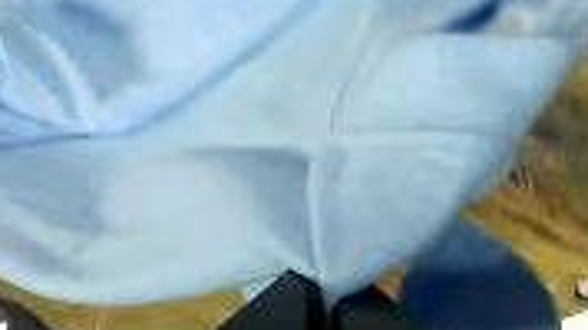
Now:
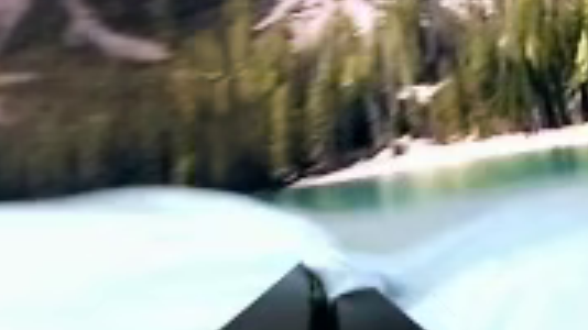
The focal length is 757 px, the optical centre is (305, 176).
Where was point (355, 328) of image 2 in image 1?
on the gripper
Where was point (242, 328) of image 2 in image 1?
on the gripper
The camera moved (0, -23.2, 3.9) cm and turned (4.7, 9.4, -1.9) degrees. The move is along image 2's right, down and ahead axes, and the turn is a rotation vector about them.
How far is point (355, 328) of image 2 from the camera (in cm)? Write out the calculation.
In image 1: it moves with the camera, so can't triangulate
Depth by eye ≈ 12.5 cm
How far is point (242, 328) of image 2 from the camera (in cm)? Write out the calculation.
In image 1: it moves with the camera, so can't triangulate
Depth by eye ≈ 12.5 cm
